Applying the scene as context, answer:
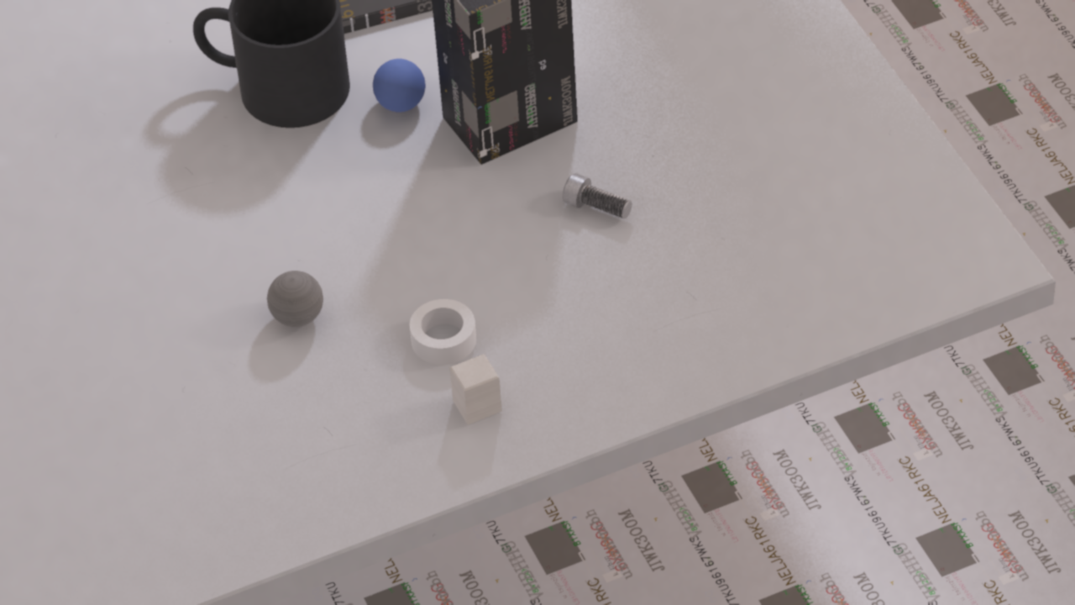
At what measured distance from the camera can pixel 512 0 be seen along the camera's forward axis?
2.479m

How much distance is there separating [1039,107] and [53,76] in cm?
128.1

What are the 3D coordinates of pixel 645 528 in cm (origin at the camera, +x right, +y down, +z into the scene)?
(10.5, 22.1, 318.7)

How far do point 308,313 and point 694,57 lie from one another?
1.363ft

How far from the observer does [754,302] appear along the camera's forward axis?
8.125 feet

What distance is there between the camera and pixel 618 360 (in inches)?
96.25

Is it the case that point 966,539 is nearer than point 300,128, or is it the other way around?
point 300,128

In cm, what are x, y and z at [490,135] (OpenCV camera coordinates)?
(-3.7, -13.1, 256.8)

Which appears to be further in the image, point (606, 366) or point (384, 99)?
point (384, 99)

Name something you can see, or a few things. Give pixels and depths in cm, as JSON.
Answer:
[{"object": "ball", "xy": [399, 85], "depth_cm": 259.9}, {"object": "mug", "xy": [284, 57], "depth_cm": 256.5}]

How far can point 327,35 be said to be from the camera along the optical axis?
2.571m

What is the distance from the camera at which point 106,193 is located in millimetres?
2584

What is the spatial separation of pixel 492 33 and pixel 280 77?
194mm

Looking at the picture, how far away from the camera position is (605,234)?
8.304 feet

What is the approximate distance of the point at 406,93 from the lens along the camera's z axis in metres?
2.601

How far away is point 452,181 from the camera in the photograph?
257.6 cm

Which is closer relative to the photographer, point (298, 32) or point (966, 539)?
point (298, 32)

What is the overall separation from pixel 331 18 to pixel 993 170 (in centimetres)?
107.9
